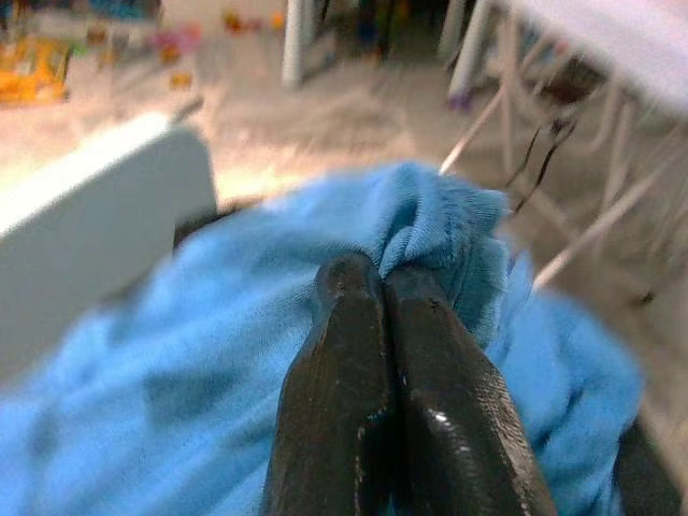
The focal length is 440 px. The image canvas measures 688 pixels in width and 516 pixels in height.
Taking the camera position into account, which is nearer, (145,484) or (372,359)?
(372,359)

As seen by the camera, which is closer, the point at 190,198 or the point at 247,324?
the point at 247,324

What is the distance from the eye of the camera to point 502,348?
0.237 metres

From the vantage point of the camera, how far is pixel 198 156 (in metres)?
0.363

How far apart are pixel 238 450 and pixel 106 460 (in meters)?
0.029

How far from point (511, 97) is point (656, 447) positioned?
0.859 meters

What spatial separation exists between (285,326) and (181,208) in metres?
0.295

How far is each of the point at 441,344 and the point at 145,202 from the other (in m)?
0.313

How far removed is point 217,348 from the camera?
3.85 inches

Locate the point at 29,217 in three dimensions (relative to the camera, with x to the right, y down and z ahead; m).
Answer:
(-0.184, -0.023, 0.249)

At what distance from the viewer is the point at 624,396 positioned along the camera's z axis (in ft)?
0.748

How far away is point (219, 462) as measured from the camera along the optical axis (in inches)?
3.49

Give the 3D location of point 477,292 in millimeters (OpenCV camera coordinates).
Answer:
(32, 9, 110)

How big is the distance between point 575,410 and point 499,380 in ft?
0.656

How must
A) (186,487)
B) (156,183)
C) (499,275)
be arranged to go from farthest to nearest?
(156,183) > (499,275) > (186,487)

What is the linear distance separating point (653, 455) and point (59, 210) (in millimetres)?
367

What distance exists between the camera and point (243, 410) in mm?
96

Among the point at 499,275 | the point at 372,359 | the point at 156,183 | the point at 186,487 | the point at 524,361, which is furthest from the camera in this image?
the point at 156,183

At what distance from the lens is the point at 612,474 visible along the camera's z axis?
227mm

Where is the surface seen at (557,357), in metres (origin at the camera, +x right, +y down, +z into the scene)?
(0.111, 0.054, 0.234)

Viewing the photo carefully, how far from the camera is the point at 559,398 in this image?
22.3 centimetres

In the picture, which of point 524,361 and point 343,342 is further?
point 524,361

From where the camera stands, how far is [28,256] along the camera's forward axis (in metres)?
0.251
